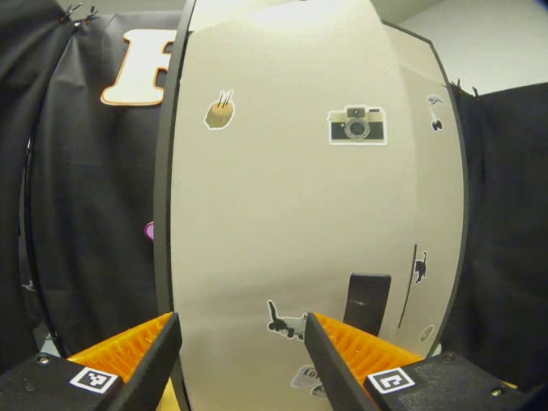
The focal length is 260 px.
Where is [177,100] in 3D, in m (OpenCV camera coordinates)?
(-0.113, -0.145, 0.273)

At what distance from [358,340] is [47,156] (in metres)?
0.728

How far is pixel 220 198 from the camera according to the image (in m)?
0.259

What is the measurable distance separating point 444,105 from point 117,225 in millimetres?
756

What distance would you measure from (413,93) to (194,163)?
1.157 ft

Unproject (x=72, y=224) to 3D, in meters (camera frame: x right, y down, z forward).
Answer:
(-0.493, 0.054, 0.497)

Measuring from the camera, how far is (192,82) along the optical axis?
0.883 feet

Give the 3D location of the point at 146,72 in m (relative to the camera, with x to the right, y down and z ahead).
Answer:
(-0.325, -0.401, 0.537)

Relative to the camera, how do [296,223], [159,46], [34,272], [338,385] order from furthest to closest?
[159,46]
[34,272]
[296,223]
[338,385]

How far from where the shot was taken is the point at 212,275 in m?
0.261

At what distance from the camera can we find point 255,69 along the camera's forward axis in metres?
0.252

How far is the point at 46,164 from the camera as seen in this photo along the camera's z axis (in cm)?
45.4

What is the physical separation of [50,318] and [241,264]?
26.24 inches

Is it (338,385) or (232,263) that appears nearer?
(338,385)

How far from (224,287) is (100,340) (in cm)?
61.3

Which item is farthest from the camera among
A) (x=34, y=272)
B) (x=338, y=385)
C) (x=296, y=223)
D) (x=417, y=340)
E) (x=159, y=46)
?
(x=159, y=46)

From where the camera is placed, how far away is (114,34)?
499 mm

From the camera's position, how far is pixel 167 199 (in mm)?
271

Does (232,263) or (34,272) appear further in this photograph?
(34,272)

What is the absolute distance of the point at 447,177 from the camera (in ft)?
1.153

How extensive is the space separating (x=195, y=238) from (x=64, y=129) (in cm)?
56.2

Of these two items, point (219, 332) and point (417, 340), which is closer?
point (219, 332)

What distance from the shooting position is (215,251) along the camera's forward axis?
0.261m
